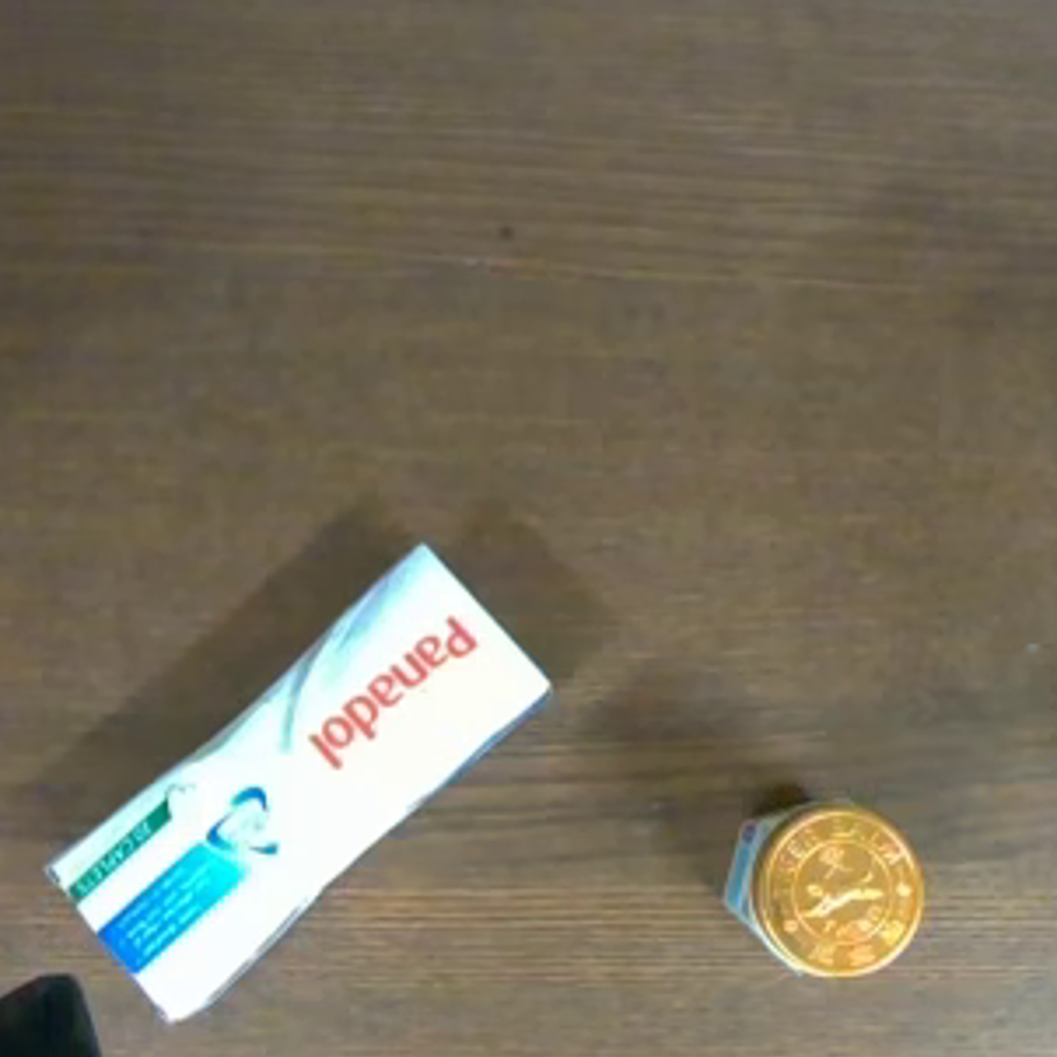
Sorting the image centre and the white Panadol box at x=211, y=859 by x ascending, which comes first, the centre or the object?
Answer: the object
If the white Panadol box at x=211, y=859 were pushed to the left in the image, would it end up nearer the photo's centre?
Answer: no
